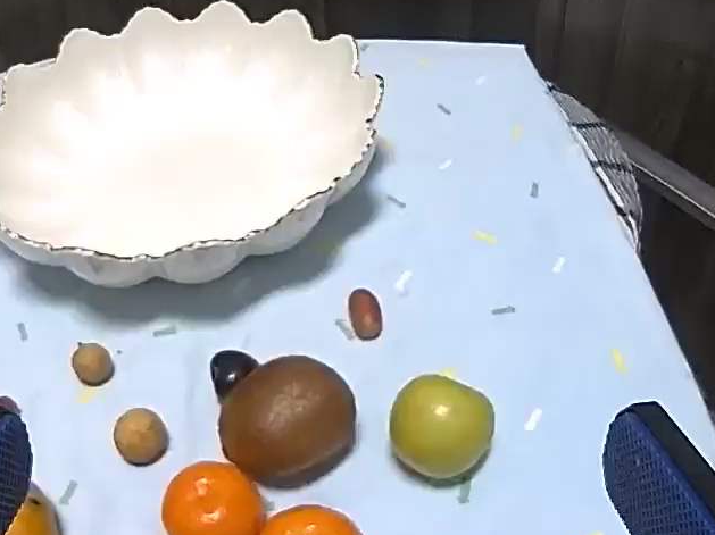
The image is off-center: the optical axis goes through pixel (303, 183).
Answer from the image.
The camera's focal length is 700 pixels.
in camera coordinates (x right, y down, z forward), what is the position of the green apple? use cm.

(5.4, 9.5, 28.7)

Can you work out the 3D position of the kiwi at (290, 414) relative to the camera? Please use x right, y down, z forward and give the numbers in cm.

(-1.1, 9.1, 29.2)

